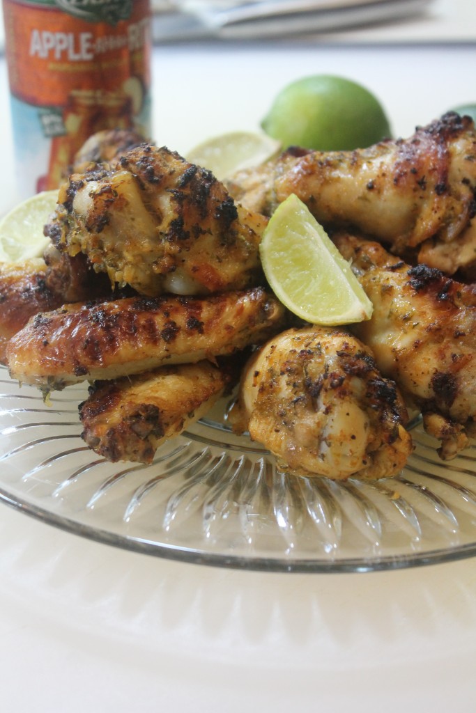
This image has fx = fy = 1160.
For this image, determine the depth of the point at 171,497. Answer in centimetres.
It's 35.3 centimetres away.

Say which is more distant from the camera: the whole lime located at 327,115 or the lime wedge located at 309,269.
It's the whole lime.

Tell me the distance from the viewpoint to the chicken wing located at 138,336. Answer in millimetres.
I'd estimate 366 millimetres.

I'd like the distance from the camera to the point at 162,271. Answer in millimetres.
375 millimetres or so.

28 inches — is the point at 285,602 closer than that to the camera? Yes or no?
Yes

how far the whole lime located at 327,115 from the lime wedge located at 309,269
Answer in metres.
0.203 metres

